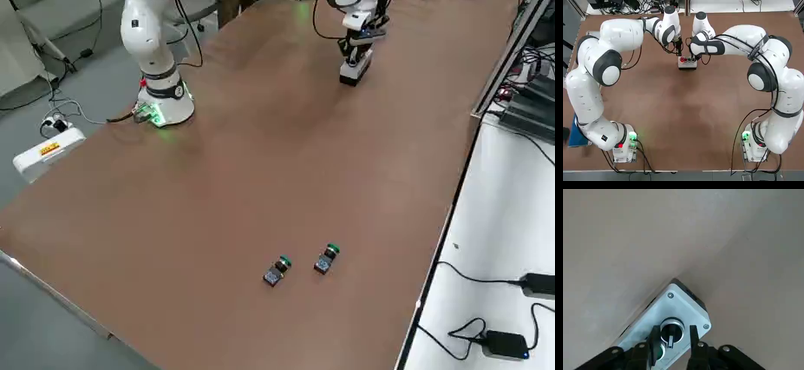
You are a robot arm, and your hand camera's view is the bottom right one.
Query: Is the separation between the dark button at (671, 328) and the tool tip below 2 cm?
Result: Yes.
